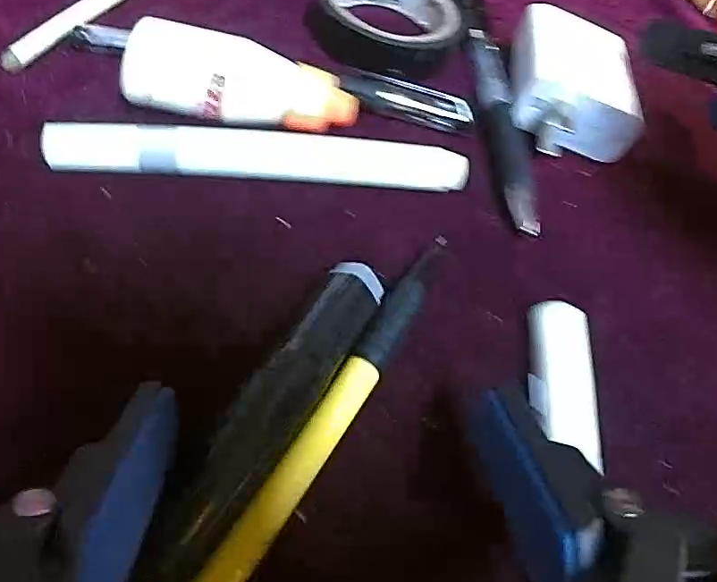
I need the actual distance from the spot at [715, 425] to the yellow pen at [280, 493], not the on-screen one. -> 14.6 cm
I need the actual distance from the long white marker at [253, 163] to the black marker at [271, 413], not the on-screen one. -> 7.1 cm
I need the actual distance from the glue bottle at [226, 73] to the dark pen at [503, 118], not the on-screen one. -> 9.8 cm
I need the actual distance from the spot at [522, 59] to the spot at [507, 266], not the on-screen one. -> 9.0 cm
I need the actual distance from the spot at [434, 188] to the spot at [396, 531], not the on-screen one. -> 10.2 cm
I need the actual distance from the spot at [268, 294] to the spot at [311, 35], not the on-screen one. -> 11.1 cm
